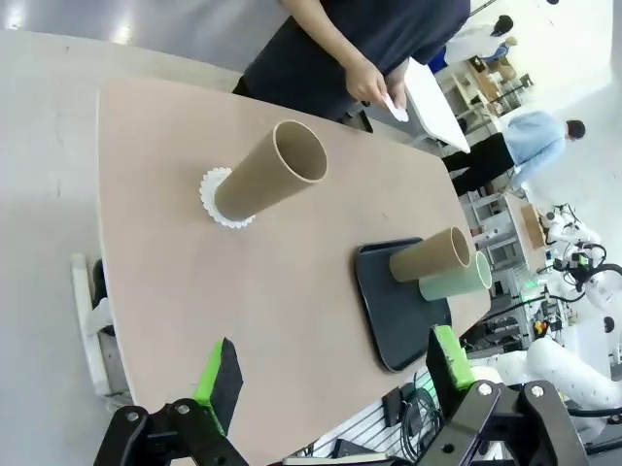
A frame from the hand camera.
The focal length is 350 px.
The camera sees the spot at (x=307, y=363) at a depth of 511 millimeters.
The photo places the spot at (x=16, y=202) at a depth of 949 millimeters.
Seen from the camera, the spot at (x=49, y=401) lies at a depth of 827 millimeters.
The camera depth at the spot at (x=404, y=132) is 3313 millimeters.
